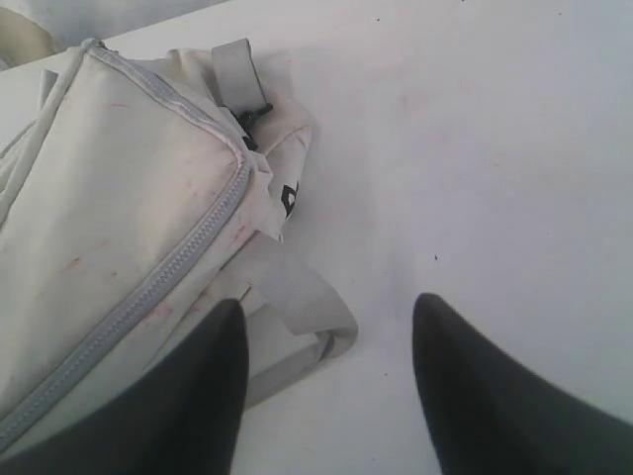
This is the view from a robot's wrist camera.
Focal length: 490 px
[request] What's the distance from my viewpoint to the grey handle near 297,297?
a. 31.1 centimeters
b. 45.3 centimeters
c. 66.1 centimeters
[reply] a
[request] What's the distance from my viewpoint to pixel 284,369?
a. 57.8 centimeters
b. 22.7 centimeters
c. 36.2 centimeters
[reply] c
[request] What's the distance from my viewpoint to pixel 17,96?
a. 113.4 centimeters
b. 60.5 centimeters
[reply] b
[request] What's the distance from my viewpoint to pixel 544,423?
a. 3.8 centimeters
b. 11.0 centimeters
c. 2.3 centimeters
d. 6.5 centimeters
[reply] d
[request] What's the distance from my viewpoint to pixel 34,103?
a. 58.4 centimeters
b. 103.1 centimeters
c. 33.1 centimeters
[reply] a
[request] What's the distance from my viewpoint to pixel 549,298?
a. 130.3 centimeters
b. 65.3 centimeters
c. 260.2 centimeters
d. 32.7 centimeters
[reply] d
